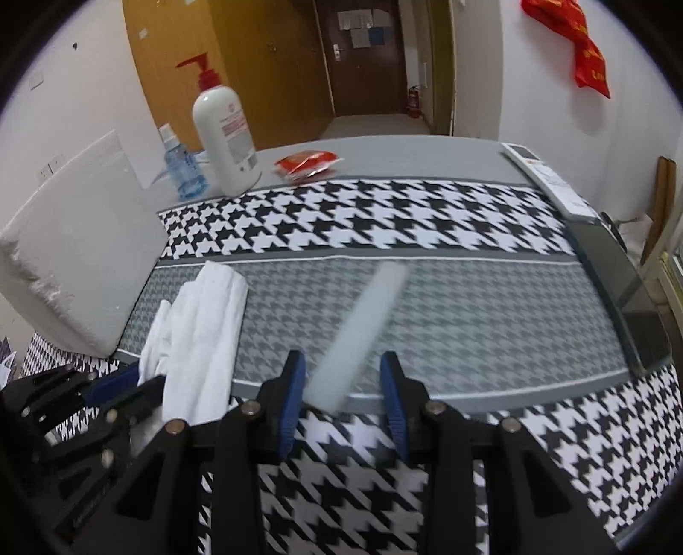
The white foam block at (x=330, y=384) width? 2.1 cm
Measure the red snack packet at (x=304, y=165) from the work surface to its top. 2.7 cm
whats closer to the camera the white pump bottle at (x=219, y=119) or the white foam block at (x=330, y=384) the white foam block
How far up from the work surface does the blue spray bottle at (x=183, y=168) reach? 11.9 cm
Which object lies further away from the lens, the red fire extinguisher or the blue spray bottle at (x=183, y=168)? the red fire extinguisher
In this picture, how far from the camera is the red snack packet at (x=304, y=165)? 27.9 cm
